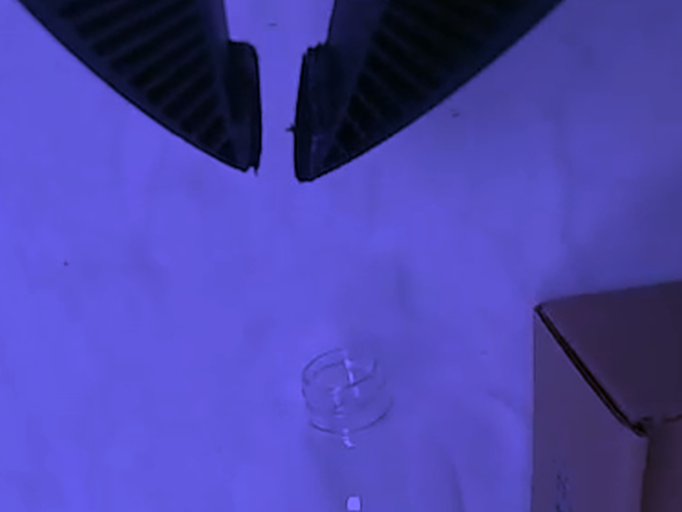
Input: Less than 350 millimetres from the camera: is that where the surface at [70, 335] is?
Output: Yep
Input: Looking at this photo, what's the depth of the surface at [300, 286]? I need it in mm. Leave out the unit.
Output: 237
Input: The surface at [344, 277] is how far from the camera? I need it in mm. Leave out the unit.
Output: 236
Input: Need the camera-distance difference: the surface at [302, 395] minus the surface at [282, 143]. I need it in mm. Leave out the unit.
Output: 34
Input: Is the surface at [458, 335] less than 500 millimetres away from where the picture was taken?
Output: Yep
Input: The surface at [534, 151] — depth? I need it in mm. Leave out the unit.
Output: 220
